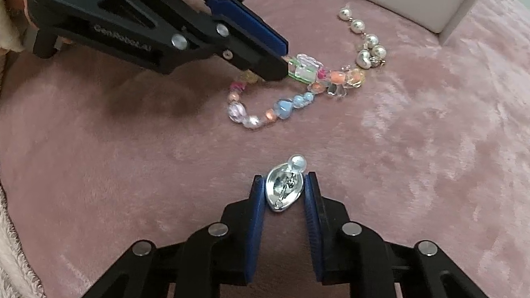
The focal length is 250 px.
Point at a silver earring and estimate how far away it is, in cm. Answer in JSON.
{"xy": [285, 188], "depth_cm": 11.8}
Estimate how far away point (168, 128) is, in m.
0.136
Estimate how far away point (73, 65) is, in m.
0.151
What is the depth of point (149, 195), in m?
0.115
